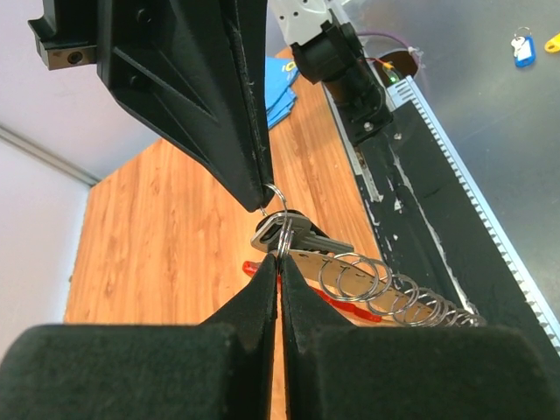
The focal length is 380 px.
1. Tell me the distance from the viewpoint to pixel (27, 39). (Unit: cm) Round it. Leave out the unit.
77
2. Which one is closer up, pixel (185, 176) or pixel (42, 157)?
pixel (185, 176)
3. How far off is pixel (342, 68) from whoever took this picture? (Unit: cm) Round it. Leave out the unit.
52
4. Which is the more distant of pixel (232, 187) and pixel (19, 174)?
pixel (19, 174)
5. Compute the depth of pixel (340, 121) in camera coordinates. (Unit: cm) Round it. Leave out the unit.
61
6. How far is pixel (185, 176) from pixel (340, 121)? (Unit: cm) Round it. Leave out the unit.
36
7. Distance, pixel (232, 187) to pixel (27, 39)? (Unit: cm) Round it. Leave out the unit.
86
